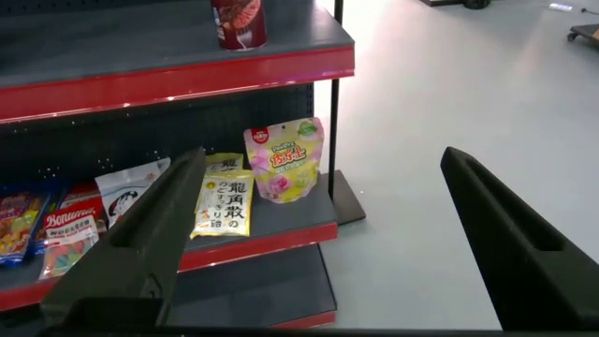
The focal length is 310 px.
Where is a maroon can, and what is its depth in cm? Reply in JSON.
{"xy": [246, 32], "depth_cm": 38.2}
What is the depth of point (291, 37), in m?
0.420
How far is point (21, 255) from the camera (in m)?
0.646
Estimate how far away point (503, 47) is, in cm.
239.5
